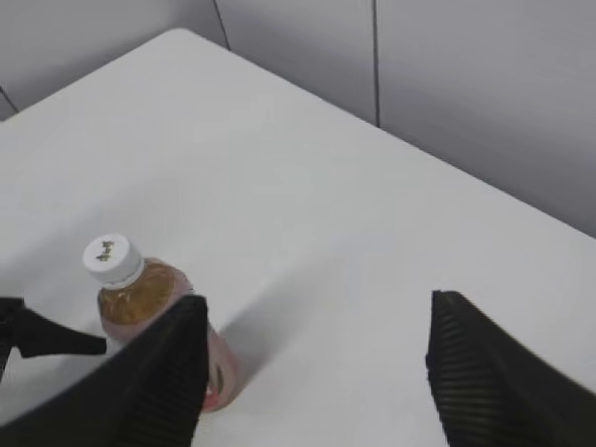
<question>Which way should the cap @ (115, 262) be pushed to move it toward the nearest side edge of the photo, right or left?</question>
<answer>Left</answer>
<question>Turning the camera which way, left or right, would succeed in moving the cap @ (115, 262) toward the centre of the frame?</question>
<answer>Left</answer>
